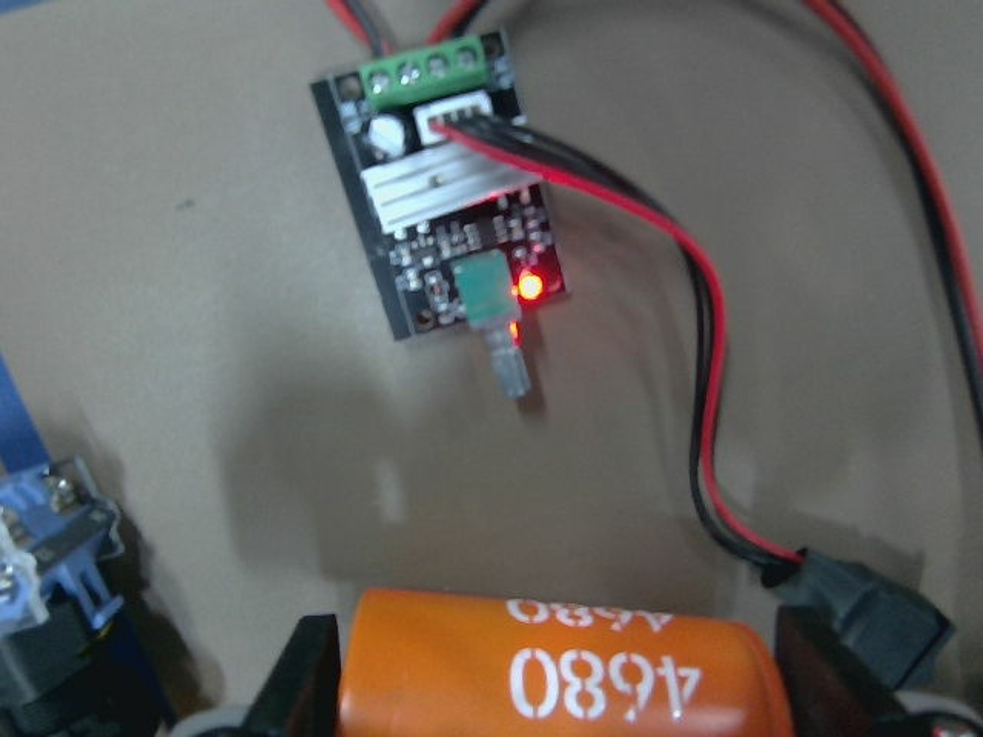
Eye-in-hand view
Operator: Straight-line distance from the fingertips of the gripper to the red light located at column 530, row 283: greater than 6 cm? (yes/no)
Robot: yes
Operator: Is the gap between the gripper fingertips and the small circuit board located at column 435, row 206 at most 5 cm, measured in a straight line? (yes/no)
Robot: no
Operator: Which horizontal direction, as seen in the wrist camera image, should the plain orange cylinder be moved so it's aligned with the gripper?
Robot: right
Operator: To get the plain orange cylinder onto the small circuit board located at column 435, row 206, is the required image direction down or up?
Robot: up
